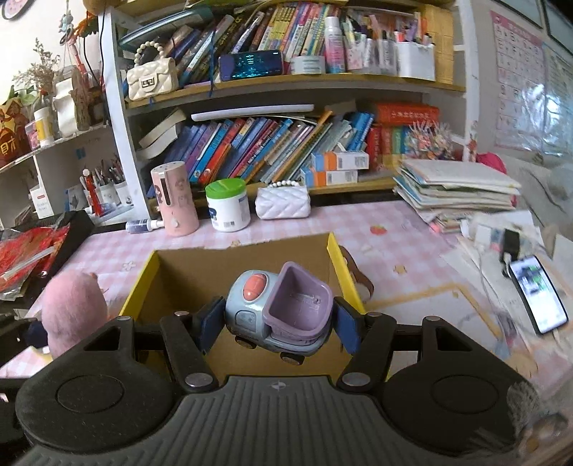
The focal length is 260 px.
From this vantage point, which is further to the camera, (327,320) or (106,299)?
(106,299)

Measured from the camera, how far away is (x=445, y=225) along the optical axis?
20.02 inches

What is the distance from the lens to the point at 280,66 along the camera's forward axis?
0.56 metres

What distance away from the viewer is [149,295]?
0.30 metres

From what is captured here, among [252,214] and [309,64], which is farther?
[252,214]

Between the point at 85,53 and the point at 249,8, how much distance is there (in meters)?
0.62

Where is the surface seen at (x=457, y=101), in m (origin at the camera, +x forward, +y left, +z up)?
(0.603, -0.556, 0.421)

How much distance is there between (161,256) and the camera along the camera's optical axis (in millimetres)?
341

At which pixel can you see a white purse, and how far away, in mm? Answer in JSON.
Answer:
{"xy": [283, 202], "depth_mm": 607}

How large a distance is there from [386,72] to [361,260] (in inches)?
17.99

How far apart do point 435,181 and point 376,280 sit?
249 mm

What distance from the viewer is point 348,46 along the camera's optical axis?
1.736ft

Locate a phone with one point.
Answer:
[537, 294]

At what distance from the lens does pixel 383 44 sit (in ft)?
1.58

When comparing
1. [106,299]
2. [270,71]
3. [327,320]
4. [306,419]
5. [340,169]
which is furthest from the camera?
[340,169]

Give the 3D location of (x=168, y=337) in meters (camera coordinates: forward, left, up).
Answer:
(0.077, 0.034, -0.032)

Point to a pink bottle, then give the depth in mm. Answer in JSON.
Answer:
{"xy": [175, 197], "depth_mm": 568}

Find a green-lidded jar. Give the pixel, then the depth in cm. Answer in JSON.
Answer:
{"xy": [227, 204], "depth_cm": 57.0}

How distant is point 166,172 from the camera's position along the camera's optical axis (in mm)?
534

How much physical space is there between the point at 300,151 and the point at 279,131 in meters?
0.08

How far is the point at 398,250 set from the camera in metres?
0.49
